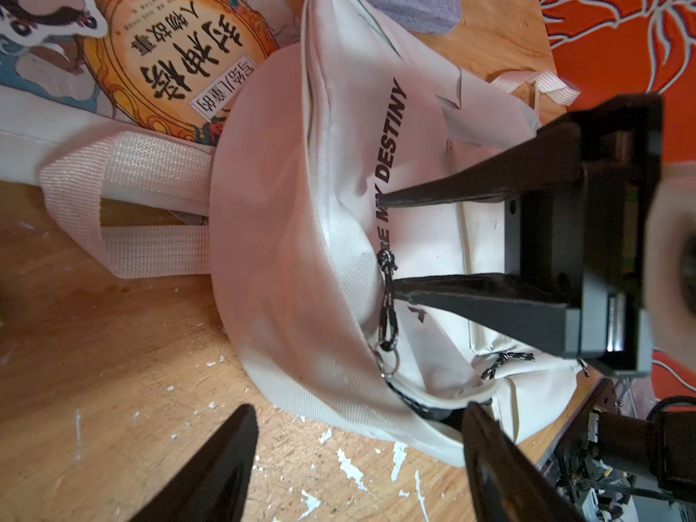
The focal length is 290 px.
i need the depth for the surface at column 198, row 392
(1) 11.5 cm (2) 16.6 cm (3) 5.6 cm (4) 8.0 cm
2
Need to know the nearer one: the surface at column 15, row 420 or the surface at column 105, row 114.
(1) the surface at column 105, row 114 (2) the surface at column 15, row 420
2
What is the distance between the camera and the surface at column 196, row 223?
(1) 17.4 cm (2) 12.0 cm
1
